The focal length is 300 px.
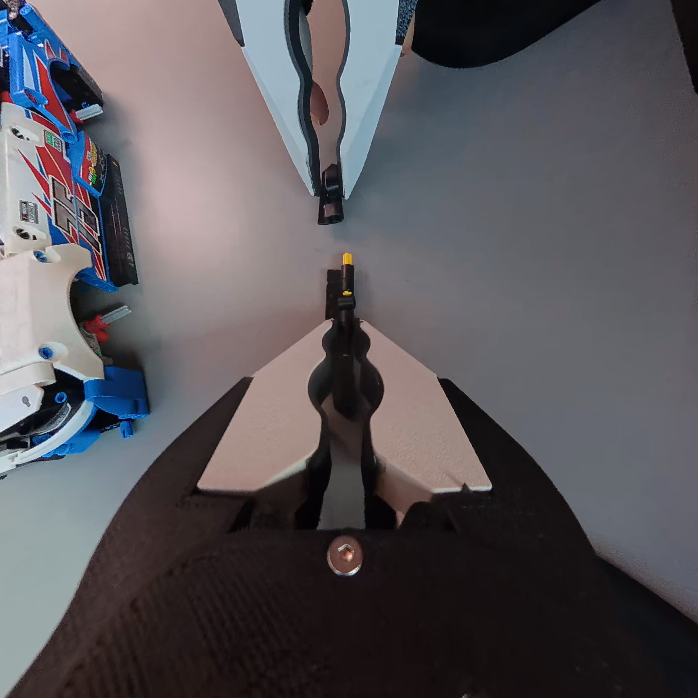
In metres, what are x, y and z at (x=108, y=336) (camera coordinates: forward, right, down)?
(0.173, -0.140, -0.007)

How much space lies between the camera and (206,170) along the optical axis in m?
0.195

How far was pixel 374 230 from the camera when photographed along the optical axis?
6.77 inches

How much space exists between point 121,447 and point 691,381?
27.8cm

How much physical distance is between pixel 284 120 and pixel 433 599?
0.178 meters

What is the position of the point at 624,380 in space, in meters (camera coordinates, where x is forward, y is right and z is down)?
(0.139, 0.128, 0.015)

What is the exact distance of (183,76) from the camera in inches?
8.56

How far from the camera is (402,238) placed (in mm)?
169

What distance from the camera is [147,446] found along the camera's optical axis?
0.155m

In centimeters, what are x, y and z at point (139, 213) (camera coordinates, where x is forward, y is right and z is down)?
(19.2, -13.5, -8.7)

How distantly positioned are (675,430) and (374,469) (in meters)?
0.151

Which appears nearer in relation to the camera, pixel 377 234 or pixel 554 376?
pixel 554 376

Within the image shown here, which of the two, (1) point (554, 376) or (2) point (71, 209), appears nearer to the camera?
(1) point (554, 376)

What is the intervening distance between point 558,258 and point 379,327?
100 millimetres

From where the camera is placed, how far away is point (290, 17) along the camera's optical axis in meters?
0.117

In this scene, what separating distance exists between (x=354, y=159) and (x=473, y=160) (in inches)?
3.01

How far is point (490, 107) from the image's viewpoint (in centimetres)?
18.3

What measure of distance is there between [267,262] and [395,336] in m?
0.086

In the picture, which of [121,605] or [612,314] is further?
[612,314]

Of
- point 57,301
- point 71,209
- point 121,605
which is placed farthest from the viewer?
point 71,209

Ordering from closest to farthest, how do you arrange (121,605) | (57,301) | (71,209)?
(121,605) < (57,301) < (71,209)

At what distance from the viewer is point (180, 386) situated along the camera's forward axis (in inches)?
6.34

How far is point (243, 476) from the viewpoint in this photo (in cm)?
6.6
